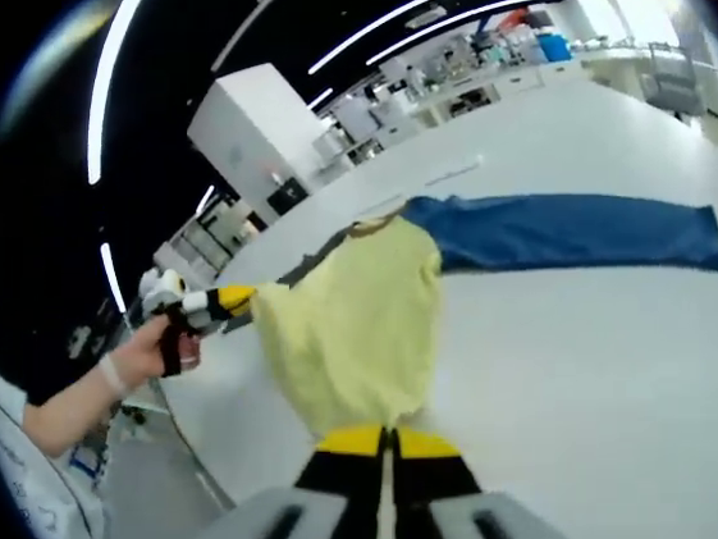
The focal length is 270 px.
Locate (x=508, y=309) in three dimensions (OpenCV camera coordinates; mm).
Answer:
(111, 28, 178)

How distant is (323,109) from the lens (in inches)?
208.84

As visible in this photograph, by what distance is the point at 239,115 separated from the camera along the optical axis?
8.015 ft

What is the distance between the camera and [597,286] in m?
0.135

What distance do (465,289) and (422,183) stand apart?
13.40 inches

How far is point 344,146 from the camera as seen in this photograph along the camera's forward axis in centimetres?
261.4

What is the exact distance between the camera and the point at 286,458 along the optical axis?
0.217 meters

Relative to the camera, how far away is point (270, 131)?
102.16 inches

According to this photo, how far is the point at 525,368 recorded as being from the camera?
140 mm

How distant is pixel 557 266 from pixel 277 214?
338.7 centimetres

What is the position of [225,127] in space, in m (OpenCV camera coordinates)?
(-1.593, -1.714, 2.596)

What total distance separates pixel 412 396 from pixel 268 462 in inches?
7.51

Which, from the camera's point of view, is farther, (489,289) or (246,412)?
(246,412)

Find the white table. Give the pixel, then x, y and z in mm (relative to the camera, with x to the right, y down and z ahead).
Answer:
(576, 355), at (133, 49, 120)

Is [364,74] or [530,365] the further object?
[364,74]

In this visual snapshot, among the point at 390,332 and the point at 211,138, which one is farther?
the point at 211,138

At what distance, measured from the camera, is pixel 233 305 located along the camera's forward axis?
324 mm

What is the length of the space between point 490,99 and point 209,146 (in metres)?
4.284
